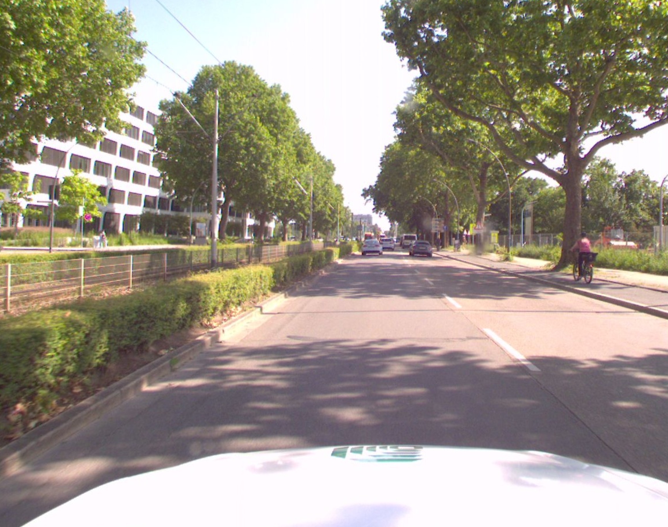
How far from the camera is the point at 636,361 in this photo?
23.5ft

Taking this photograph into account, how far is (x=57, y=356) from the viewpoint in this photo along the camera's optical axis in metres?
4.83

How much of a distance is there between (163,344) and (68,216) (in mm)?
53983

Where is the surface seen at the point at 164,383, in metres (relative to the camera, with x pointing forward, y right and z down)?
(6.36, -1.82, 1.28)

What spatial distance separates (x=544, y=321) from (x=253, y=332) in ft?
18.5

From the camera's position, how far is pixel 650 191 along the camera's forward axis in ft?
236

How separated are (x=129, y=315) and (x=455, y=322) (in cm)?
611

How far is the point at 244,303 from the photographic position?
38.1 feet

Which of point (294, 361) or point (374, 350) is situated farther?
point (374, 350)

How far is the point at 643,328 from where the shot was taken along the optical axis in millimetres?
10334

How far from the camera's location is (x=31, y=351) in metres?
4.50

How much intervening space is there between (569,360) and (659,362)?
48.7 inches

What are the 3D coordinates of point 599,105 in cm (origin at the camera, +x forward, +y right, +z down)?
(2409, 1196, -698)

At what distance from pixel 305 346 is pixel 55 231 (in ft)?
199

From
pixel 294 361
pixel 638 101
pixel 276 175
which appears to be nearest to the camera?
pixel 294 361

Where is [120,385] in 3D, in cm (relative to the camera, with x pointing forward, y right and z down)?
(569, -204, 117)

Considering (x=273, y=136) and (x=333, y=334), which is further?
(x=273, y=136)

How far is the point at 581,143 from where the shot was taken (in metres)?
28.0

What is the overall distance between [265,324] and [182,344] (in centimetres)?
263

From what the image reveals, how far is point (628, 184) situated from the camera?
72515 millimetres

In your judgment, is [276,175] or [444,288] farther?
[276,175]

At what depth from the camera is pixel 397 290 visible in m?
16.8

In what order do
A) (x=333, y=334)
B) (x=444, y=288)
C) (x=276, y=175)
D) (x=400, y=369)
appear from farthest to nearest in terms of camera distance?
(x=276, y=175)
(x=444, y=288)
(x=333, y=334)
(x=400, y=369)
